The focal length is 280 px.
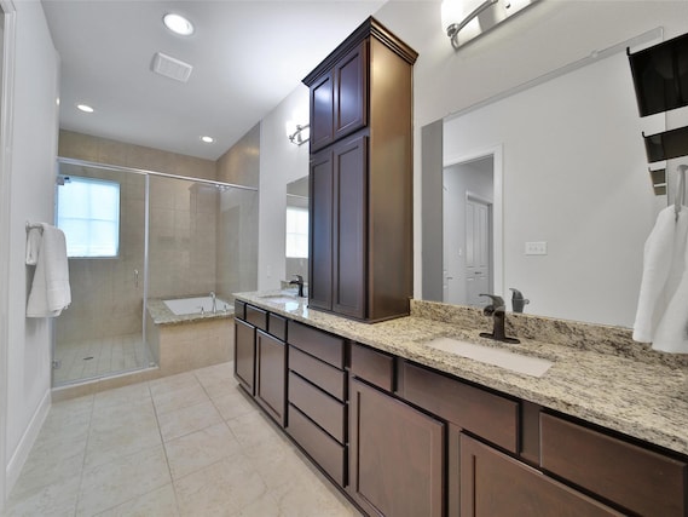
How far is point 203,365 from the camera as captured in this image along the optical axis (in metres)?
3.06

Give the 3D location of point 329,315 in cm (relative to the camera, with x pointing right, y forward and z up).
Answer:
(-9, 174, -35)

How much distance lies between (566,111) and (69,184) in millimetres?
4245

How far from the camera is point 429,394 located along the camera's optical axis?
105 cm

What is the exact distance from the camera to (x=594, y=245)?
1.15 meters

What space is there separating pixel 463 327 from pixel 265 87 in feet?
9.32

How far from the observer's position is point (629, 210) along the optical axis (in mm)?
1083

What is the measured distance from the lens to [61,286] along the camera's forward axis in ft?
6.13

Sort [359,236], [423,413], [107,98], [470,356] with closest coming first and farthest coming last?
[423,413] < [470,356] < [359,236] < [107,98]

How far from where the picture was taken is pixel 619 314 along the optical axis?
3.57 ft

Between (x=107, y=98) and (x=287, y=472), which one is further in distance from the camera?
(x=107, y=98)

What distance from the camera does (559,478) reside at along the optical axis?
763 mm

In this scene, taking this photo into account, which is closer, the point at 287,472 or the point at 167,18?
the point at 287,472

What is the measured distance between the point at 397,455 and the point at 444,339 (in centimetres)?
53

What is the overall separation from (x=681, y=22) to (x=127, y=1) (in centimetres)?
287

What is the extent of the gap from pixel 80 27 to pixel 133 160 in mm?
2423

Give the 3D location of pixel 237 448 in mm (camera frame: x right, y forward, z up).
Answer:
(-686, 1788, -1213)

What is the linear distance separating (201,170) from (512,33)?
15.6 ft

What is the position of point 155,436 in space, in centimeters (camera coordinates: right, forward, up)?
(-129, 188, -121)

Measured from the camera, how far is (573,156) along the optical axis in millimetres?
1199

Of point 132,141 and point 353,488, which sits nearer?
point 353,488

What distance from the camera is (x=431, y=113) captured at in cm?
171

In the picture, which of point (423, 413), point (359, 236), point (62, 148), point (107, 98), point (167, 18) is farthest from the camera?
point (62, 148)
